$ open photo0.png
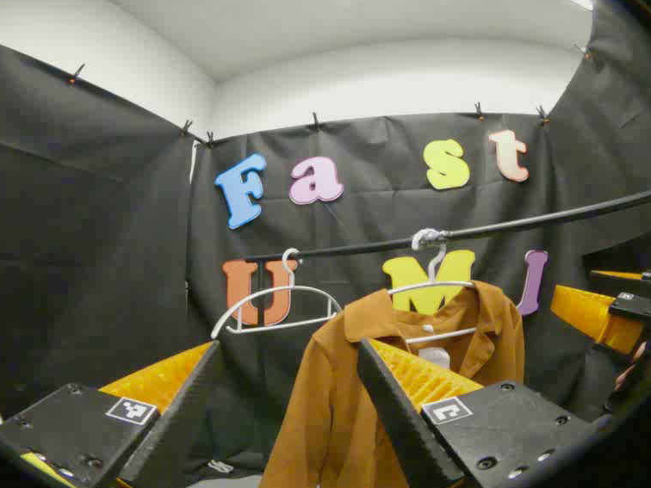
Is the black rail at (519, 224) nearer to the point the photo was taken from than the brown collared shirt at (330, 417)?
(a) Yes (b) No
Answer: a
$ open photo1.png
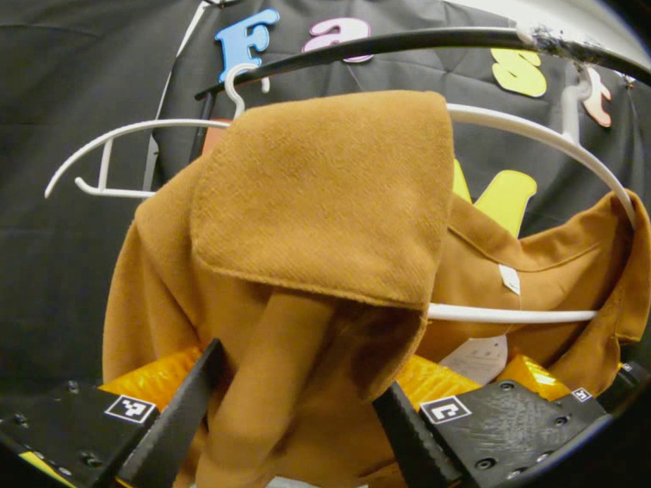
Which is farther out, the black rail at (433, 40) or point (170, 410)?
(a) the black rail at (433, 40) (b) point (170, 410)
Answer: a
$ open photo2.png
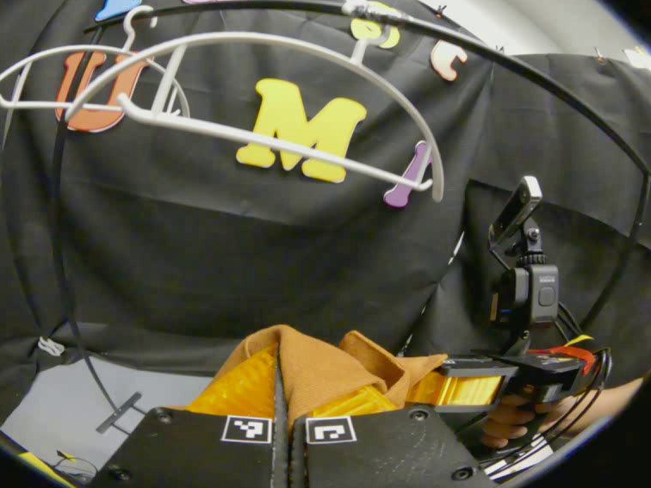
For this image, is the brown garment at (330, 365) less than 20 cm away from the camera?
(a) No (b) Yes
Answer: b
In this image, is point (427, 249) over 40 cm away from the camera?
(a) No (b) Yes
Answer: b
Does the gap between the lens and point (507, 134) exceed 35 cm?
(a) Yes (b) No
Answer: a
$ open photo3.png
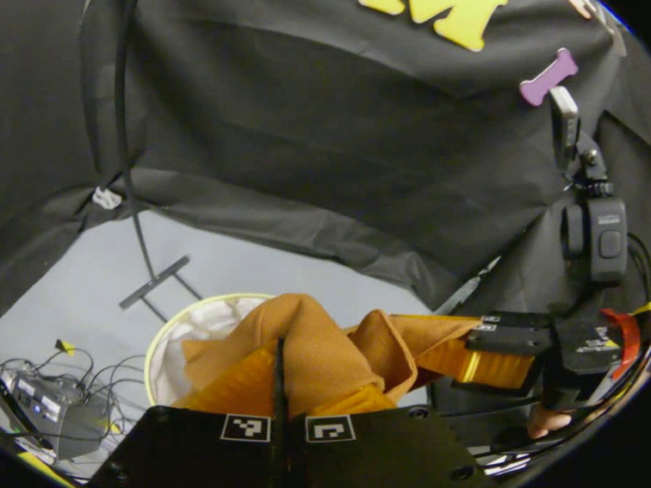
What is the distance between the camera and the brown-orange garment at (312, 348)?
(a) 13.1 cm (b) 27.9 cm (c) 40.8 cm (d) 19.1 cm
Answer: a
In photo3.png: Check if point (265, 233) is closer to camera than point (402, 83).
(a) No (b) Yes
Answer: a
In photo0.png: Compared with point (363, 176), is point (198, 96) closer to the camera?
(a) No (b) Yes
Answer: a
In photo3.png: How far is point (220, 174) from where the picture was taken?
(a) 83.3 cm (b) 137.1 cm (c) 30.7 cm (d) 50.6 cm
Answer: a
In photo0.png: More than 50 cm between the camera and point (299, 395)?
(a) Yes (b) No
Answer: b
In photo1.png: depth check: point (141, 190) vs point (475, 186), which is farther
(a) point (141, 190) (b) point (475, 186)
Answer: a
